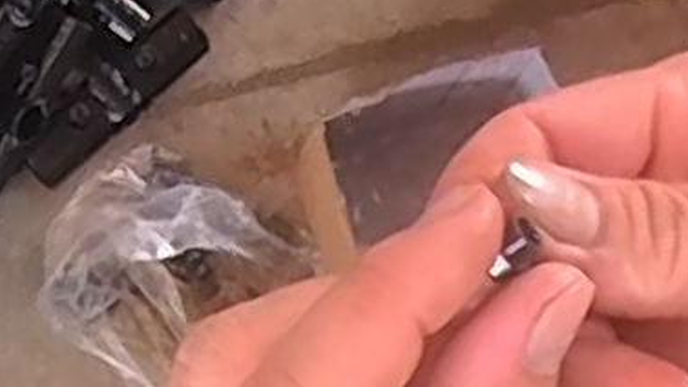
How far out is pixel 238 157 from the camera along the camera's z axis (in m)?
0.754

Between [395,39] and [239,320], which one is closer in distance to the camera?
[239,320]

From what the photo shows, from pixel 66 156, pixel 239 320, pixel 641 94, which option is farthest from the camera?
pixel 66 156

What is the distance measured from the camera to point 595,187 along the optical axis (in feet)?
0.738

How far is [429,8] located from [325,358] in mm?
636

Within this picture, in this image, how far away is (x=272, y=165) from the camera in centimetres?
75.0

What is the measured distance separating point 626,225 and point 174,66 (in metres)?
0.560

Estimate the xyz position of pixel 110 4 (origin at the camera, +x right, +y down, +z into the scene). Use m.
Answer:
(-0.142, -0.115, 0.750)

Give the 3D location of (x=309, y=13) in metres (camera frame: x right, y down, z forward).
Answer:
(-0.023, -0.113, 0.791)

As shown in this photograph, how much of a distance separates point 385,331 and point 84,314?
52.1 centimetres

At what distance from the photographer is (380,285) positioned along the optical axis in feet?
0.626

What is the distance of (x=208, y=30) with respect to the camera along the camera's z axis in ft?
2.551

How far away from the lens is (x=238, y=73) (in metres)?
0.771

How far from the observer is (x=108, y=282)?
0.703 m

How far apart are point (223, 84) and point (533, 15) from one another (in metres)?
0.199

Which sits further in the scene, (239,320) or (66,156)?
(66,156)

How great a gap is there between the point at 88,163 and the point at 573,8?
1.043ft

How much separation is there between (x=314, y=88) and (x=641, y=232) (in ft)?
1.851

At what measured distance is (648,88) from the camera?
0.796 ft

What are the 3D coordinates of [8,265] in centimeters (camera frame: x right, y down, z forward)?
(-19.9, 4.2, 71.7)

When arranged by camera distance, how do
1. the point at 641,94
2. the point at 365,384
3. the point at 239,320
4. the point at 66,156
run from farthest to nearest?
the point at 66,156 → the point at 641,94 → the point at 239,320 → the point at 365,384

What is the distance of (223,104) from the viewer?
763 mm
